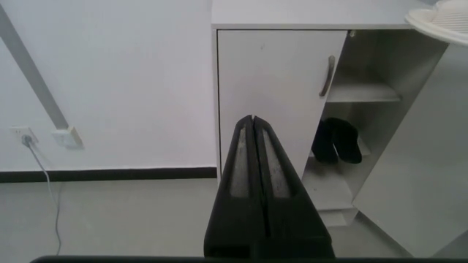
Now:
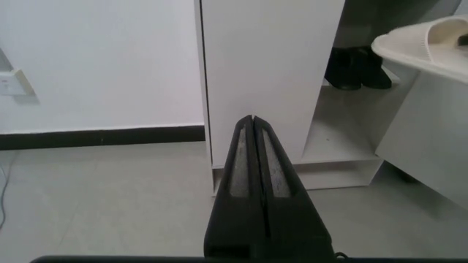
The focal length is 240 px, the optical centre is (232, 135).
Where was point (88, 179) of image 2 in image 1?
[122, 210]
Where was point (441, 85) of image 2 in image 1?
[395, 169]
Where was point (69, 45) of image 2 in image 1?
[114, 112]
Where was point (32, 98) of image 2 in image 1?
[80, 147]
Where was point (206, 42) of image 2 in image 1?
[223, 145]
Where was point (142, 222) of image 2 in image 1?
[166, 250]
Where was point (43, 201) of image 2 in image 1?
[88, 229]
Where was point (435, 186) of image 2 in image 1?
[392, 238]
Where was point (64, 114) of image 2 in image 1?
[103, 157]
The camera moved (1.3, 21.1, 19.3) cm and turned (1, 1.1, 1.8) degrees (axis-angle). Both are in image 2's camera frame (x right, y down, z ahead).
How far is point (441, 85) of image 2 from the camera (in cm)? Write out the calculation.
Match in image 1: (395, 169)
Lens distortion: small
With the camera's turn undone = (395, 169) rotated by (-1, -1.1, -1.8) degrees = (390, 168)
Parallax in y = 168 - 85 = 83 px
Pixels from centre = 168 - 135 = 33 px
Depth = (focal length * move down - pixels from centre * move ahead) / parallax = (240 * 21.1 - 33 * 19.3) / 83 = (5064 - 636.9) / 83 = 4427.1 / 83 = 53.3 cm
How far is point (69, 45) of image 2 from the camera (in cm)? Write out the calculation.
Match in image 1: (114, 112)
Lens distortion: small
With the camera's turn undone = (114, 112) rotated by (-1, -1.1, -1.8) degrees = (108, 120)
Parallax in y = 120 - 45 = 75 px
Pixels from centre = 120 - 135 = -15 px
Depth = (focal length * move down - pixels from centre * move ahead) / parallax = (240 * 21.1 - (-15) * 19.3) / 75 = (5064 - (-289.5)) / 75 = 5353.5 / 75 = 71.4 cm
